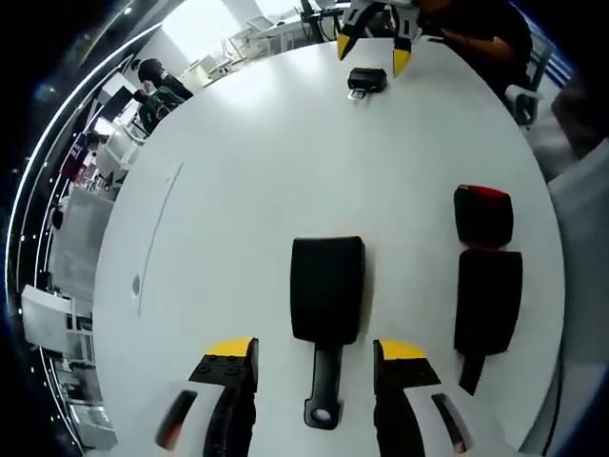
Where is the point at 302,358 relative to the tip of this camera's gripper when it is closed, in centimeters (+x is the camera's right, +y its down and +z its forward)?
(-1.3, 3.6, 3.1)

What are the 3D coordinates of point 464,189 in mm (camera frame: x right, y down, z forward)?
(118, -42, 123)

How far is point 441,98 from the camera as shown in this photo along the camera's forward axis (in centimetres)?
18.2

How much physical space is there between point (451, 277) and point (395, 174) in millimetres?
104

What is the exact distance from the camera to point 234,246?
20.3 centimetres

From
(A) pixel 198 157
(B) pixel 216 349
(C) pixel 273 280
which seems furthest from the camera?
(A) pixel 198 157

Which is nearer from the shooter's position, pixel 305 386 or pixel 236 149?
pixel 305 386

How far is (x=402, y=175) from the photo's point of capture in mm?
168

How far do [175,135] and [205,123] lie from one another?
6.19 inches

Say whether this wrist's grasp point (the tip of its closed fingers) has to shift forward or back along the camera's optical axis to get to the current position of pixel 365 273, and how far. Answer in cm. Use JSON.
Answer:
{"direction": "forward", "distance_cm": 3.8}

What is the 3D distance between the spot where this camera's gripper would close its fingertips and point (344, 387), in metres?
0.06

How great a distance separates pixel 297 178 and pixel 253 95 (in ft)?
0.92

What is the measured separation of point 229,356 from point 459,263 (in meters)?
0.16

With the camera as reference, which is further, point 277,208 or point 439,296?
point 277,208

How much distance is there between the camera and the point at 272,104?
27.6 cm

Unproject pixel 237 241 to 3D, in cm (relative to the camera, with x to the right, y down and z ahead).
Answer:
(-8.1, -0.2, 20.3)

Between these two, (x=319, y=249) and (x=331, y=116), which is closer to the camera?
(x=319, y=249)

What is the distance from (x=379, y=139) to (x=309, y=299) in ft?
0.57

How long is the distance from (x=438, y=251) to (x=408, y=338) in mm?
71

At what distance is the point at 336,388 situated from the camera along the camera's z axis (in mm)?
126

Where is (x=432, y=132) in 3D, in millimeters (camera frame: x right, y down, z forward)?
(130, -121, 171)

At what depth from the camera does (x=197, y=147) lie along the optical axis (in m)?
0.32

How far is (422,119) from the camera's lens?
0.18m

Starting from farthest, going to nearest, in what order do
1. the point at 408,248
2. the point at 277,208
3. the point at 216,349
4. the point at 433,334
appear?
the point at 277,208
the point at 408,248
the point at 433,334
the point at 216,349

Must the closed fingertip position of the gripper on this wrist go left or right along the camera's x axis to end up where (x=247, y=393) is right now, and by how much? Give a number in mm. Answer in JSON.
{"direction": "left", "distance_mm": 32}

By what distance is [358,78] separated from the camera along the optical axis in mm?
207

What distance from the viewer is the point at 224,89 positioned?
0.41 m
